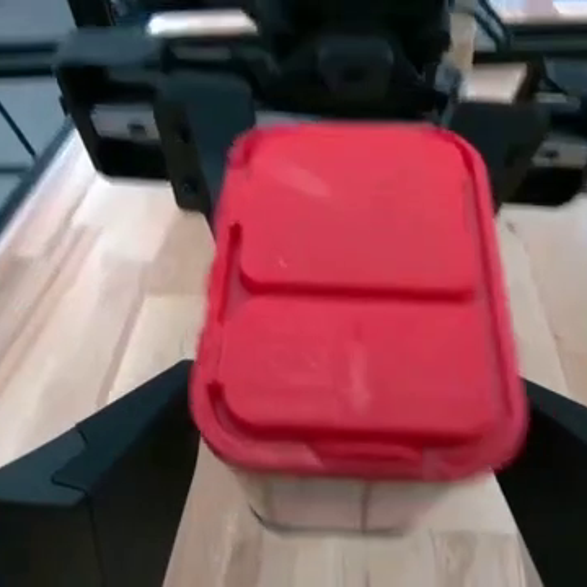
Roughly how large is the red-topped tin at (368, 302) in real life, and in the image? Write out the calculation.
Physical size ≈ 4.5 cm
Edge pixels: (209, 305), (505, 301)
Size in pixels = √((505 − 209)² + (305 − 301)²) = 296 px
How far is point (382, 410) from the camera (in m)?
0.071
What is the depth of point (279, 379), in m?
0.073
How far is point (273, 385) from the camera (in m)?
0.073
